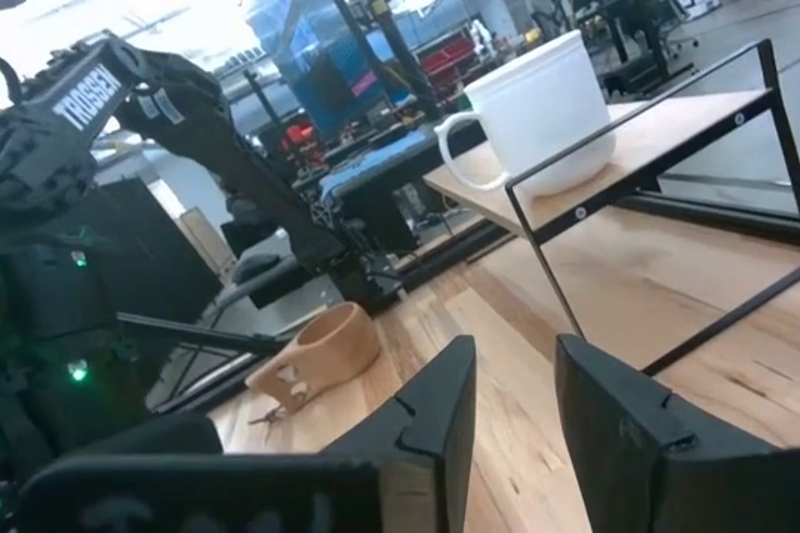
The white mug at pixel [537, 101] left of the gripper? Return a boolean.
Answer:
false
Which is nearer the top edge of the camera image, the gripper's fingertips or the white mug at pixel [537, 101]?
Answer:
the white mug at pixel [537, 101]
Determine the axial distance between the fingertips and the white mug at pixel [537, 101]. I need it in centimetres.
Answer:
22.6 centimetres
